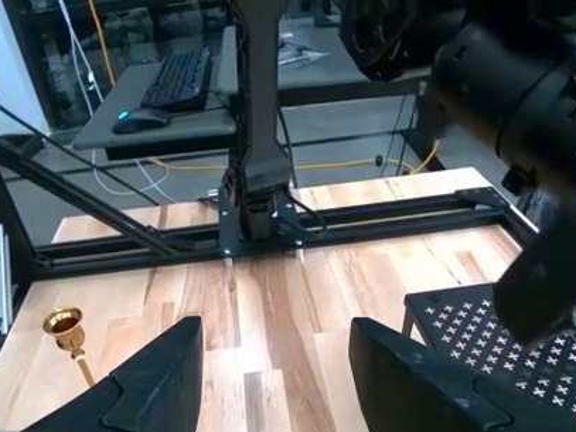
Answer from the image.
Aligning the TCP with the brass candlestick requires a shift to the left.
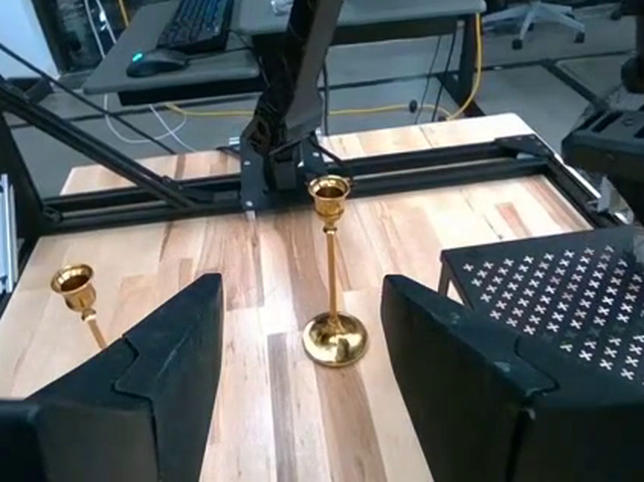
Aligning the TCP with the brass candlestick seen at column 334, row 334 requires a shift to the right.
